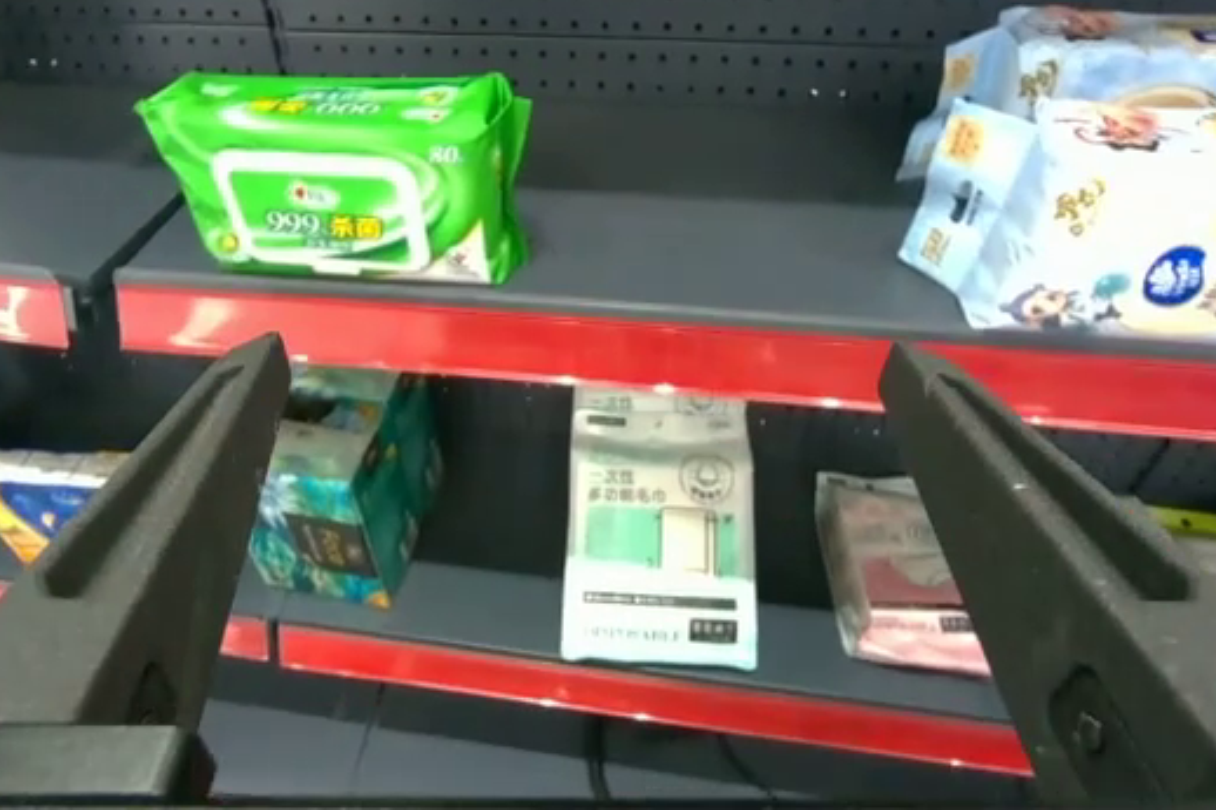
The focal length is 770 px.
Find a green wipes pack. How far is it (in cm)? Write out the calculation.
Location: (348, 174)
Endpoints: (333, 78), (333, 273)
Size in the image = 273 - 78 = 195 px
True size ~ 10.8 cm
Distance from the camera = focal length * true size / size in the image = 770 * 10.8 / 195 = 42.6 cm
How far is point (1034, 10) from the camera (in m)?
0.477
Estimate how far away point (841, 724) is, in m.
0.674
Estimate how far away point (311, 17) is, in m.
0.655
